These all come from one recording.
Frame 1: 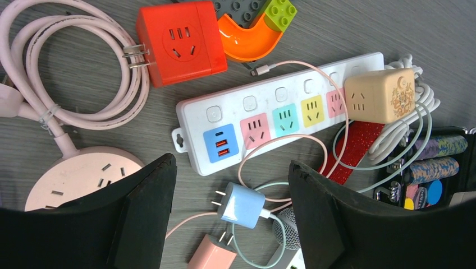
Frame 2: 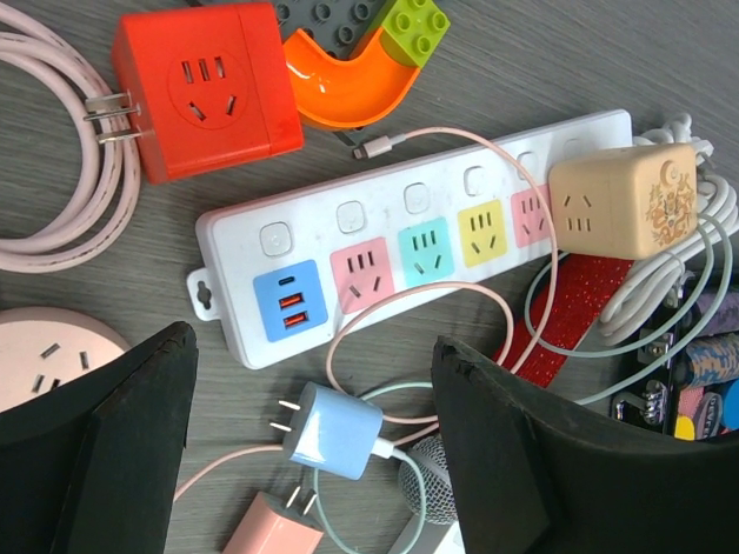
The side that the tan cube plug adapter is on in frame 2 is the right.
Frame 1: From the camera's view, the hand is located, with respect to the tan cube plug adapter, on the left.
